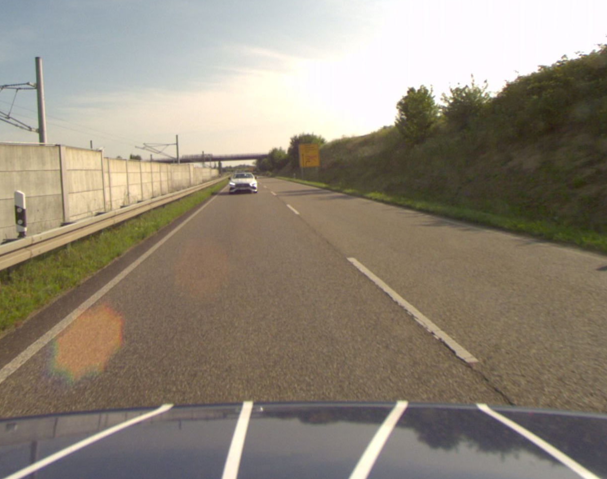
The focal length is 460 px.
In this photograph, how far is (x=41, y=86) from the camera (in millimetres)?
19415

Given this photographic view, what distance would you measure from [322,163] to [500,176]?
48376 mm

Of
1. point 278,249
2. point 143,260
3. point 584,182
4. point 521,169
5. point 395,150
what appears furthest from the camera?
point 395,150

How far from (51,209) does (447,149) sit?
67.8 feet

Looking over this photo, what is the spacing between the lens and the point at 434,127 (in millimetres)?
33373

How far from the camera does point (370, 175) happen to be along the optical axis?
3634 cm

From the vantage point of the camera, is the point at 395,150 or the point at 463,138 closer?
the point at 463,138

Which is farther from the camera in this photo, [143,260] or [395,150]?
[395,150]

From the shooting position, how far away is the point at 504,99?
25.8 metres

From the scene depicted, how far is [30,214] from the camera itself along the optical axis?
1619 centimetres

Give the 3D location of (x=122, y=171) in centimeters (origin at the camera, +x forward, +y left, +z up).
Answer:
(3301, 1400, 515)

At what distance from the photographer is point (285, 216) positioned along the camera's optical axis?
1595cm

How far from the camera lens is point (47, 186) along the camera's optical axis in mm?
16893

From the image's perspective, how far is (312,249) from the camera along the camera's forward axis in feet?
31.5

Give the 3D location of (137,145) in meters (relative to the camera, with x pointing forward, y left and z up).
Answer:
(62.16, 24.25, 13.54)

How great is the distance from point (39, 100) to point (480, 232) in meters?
19.5

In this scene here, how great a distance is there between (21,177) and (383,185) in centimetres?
2095

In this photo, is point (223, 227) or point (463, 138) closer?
point (223, 227)

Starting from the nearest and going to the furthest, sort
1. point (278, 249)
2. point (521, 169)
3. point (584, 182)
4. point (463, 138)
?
point (278, 249) → point (584, 182) → point (521, 169) → point (463, 138)

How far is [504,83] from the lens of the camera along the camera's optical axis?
25.3 meters

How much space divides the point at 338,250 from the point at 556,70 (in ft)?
59.1

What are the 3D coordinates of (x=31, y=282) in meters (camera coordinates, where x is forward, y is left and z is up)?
(6.30, 3.97, -0.63)

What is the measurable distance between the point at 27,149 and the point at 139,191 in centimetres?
2295
